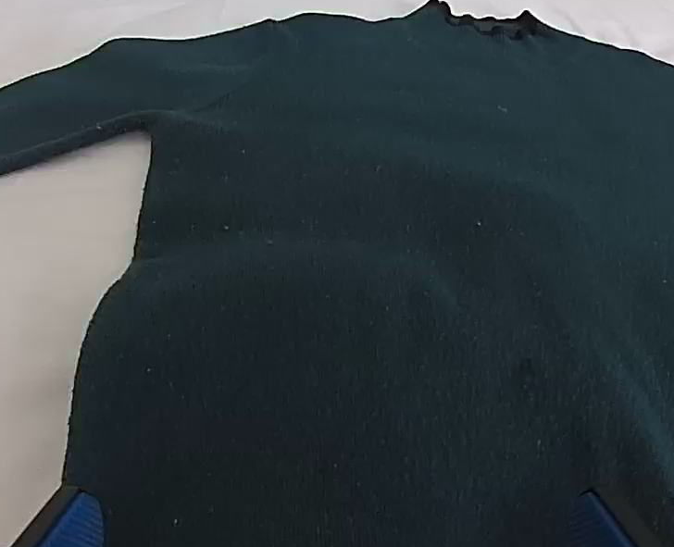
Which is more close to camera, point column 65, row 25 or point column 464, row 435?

point column 464, row 435

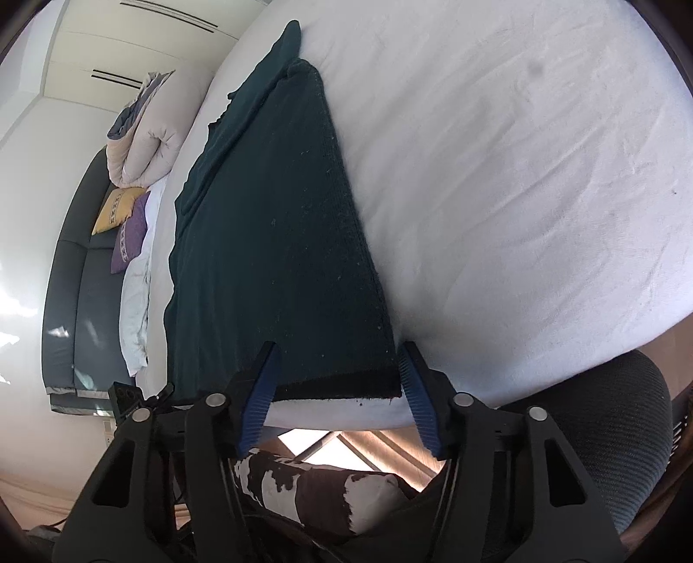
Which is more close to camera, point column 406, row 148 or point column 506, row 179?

point column 506, row 179

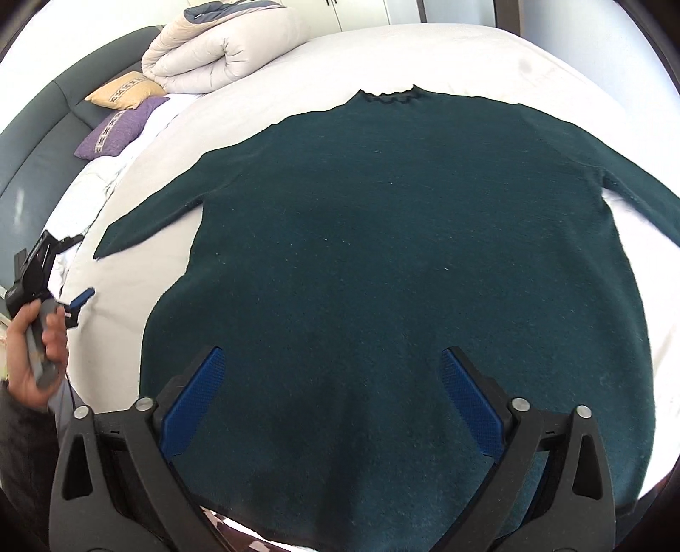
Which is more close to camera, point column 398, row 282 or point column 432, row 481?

point column 432, row 481

